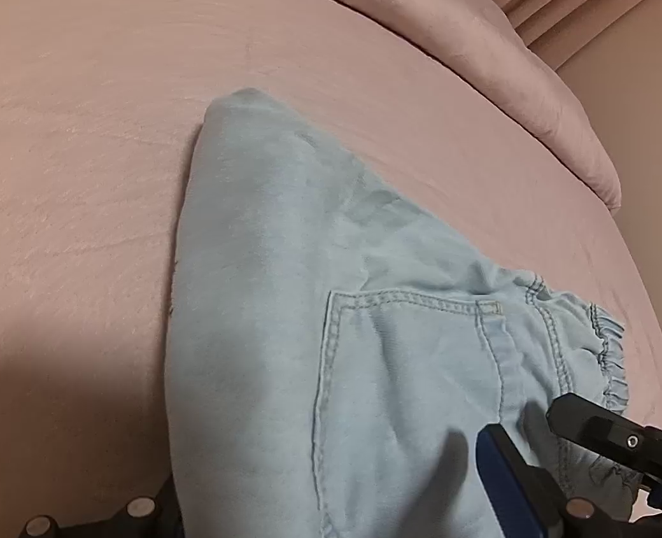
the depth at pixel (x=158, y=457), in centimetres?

Roughly 9 cm from the viewpoint.

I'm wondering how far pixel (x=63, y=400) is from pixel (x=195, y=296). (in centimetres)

About 5 cm apart.

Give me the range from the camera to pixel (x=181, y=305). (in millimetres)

The camera is 100 mm from pixel (x=181, y=305).

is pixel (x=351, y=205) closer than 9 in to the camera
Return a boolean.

true

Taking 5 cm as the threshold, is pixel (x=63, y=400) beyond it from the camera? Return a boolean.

true

